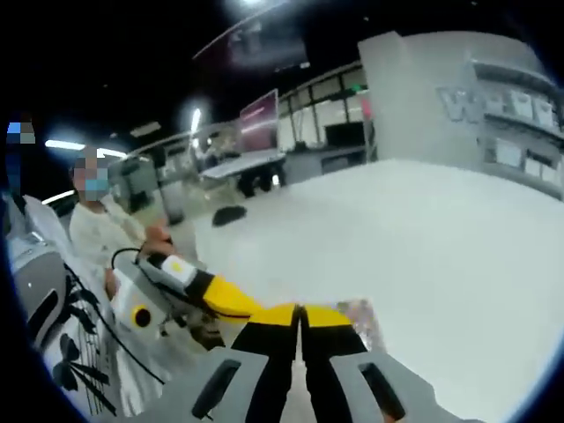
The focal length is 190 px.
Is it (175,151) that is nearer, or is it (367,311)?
(367,311)

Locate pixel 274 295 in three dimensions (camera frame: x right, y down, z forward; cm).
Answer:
(-2.6, 9.8, 22.5)

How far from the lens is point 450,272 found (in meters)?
0.18

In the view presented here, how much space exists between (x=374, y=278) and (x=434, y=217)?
9.62 inches

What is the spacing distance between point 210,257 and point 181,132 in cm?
461.6

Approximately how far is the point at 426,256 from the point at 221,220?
492 mm

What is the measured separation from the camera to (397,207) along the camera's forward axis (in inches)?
15.85

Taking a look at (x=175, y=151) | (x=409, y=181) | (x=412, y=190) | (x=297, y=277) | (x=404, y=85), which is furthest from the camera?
(x=175, y=151)

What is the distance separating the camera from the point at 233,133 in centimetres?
424.5

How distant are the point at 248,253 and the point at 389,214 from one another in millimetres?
305

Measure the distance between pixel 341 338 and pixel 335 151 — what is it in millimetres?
2511

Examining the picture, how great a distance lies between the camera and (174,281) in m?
0.14

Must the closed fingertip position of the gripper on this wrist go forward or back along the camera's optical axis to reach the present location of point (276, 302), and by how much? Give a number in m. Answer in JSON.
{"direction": "forward", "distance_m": 0.085}

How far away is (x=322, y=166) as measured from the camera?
228.8 cm

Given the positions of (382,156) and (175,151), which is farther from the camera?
(175,151)

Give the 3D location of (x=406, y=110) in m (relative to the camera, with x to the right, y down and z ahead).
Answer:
(1.573, -1.522, 1.957)

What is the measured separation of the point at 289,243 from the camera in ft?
1.11

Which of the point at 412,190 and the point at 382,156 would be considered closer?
the point at 412,190

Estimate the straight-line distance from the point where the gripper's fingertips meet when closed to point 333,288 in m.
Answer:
0.10

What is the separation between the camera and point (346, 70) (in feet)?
9.27

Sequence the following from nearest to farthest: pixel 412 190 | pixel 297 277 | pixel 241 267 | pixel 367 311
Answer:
1. pixel 367 311
2. pixel 297 277
3. pixel 241 267
4. pixel 412 190

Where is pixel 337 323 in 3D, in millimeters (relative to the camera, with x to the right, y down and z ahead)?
(22, 53, 82)

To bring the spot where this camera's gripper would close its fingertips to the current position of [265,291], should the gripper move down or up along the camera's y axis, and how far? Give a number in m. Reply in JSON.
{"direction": "down", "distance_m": 0.041}

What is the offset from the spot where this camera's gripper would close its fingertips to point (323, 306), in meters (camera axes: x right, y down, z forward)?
(0.022, 0.045, 0.070)

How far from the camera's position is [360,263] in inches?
9.98

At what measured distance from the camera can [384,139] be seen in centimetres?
236.6

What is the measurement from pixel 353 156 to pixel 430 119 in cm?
132.1
